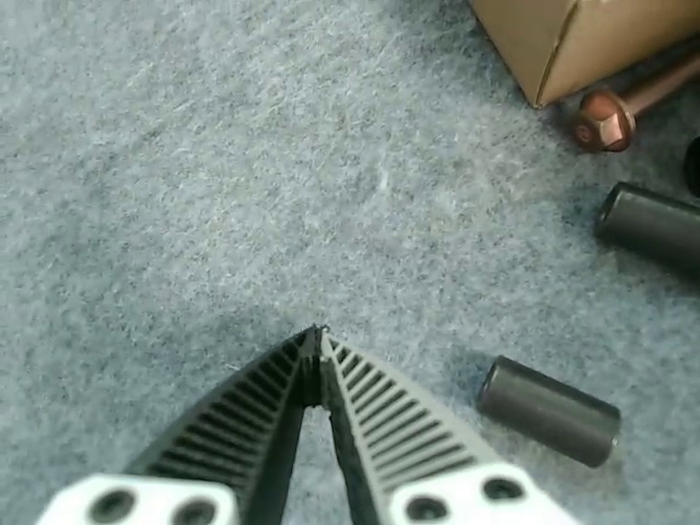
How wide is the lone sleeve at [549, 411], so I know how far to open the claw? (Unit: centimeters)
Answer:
1.7 cm
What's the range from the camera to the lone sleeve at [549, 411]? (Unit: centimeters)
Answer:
13.2 cm
